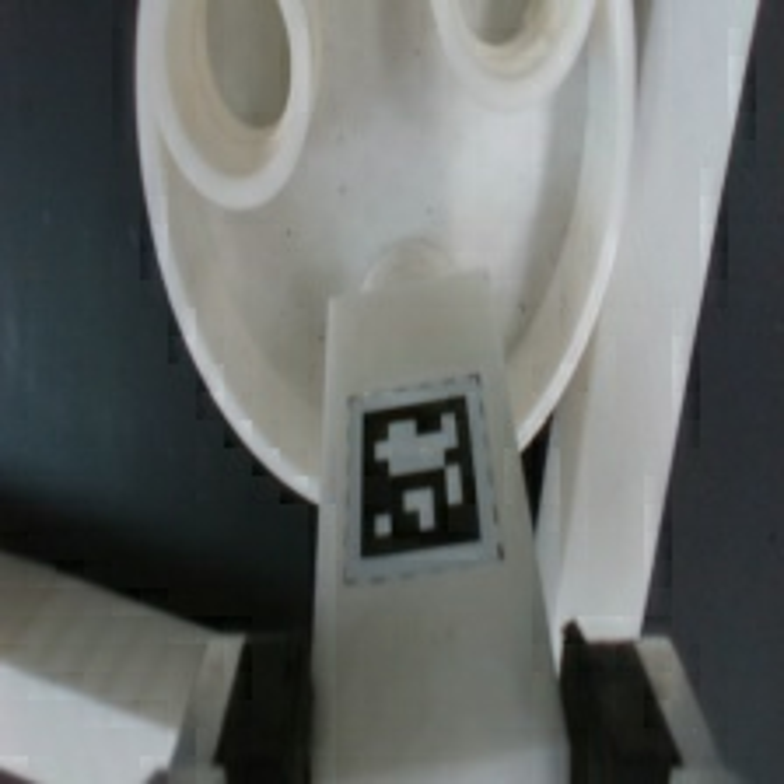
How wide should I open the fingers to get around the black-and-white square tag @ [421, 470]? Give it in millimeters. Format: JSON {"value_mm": 21}
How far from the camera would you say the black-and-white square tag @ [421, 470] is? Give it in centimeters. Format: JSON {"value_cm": 8.4}
